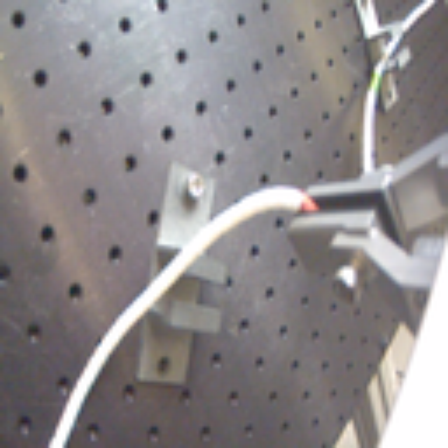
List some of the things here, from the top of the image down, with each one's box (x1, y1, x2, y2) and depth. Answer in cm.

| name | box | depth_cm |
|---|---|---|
| gray metal bracket | [354, 0, 413, 112] | 30.0 |
| gray metal bracket | [136, 164, 228, 385] | 19.1 |
| silver screw | [186, 172, 206, 200] | 19.7 |

